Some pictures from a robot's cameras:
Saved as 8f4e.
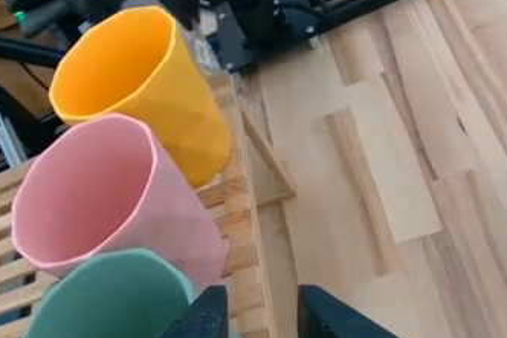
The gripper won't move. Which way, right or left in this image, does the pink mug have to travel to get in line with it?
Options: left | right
right
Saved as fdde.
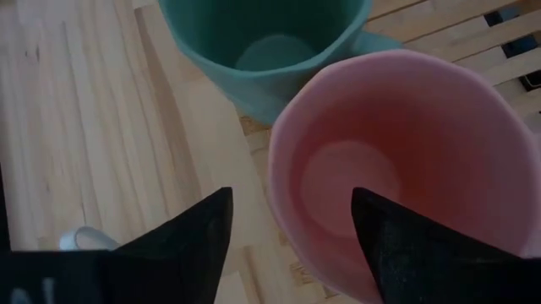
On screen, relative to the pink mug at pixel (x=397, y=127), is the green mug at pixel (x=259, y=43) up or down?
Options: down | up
up
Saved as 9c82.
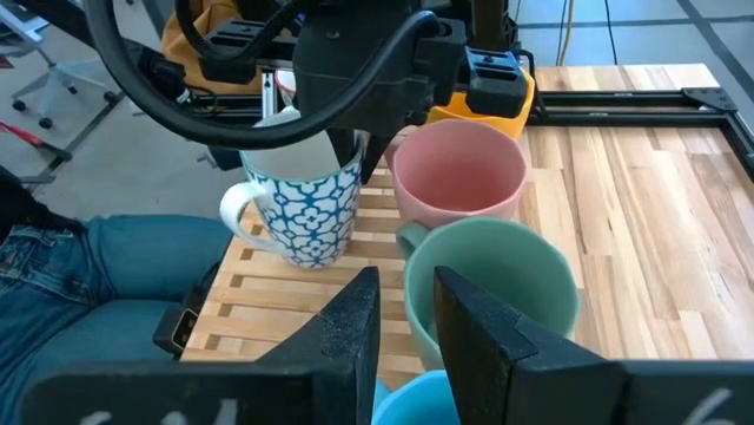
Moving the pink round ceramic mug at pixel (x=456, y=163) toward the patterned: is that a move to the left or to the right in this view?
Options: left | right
left
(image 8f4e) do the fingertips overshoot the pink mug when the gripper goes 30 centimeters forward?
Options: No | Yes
Yes
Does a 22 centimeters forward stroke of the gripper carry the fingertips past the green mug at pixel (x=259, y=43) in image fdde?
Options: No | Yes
Yes
